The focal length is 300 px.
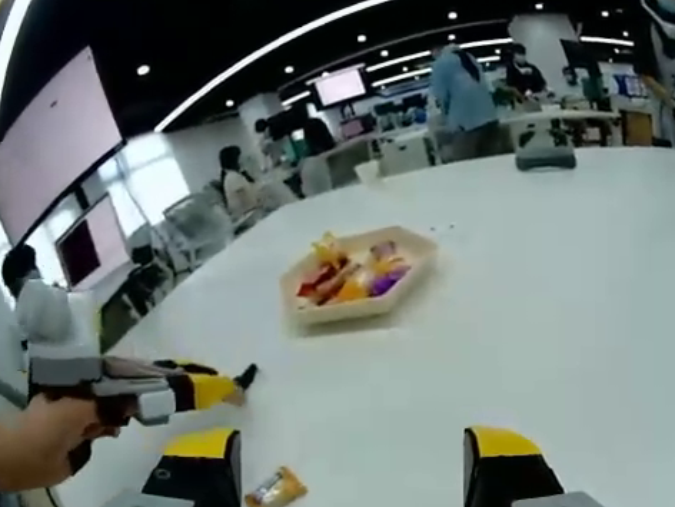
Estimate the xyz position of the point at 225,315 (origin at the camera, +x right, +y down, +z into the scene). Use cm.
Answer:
(-18.7, 9.9, 47.1)

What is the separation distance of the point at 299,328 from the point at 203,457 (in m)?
0.280

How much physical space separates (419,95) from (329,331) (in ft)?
19.380

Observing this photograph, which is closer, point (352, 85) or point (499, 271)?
point (499, 271)

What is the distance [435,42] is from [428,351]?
248.85 inches

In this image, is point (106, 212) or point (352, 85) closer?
point (106, 212)

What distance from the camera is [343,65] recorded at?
16.525ft

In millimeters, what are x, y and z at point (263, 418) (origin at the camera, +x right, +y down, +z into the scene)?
(-68, 145, 236)

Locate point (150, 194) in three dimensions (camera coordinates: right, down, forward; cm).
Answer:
(-294.8, -102.2, 408.8)

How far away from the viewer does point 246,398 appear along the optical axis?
26.7cm

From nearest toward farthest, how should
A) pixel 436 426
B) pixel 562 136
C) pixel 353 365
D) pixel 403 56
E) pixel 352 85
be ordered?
pixel 436 426 < pixel 353 365 < pixel 562 136 < pixel 352 85 < pixel 403 56

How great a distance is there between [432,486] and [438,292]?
216mm

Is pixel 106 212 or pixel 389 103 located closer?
pixel 106 212

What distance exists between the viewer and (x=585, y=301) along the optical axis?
0.212m

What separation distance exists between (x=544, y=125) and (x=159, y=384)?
2.947 meters

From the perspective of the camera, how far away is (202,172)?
482.0 centimetres

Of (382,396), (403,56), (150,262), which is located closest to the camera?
(382,396)

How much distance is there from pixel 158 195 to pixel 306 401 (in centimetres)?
498.5

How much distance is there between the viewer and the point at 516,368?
188 mm

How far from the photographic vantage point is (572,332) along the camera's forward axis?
191 mm

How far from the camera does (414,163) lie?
258.7cm

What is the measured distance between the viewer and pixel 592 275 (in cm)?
23.7

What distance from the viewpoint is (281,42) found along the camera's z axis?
10.803ft
